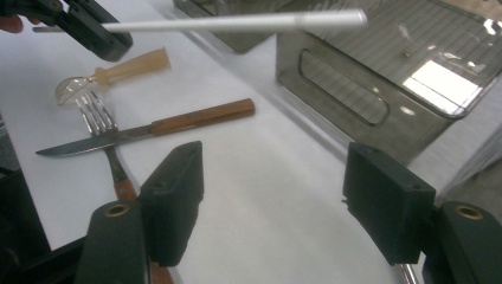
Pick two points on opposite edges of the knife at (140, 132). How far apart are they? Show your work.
True size ~ 19.7 cm
Edges: (45, 155), (253, 105)
Size in pixels = sqrt((253 - 45)**2 + (155 - 105)**2) = 214 px
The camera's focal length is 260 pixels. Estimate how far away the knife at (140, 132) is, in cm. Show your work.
Distance from the camera = focal length * true size / size in pixels = 260 * 19.7 / 214 = 23.9 cm
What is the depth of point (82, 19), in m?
0.172
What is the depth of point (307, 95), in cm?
24.3
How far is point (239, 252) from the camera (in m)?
0.186
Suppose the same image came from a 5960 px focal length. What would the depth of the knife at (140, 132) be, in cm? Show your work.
Distance from the camera = focal length * true size / size in pixels = 5960 * 19.7 / 214 = 548.7 cm
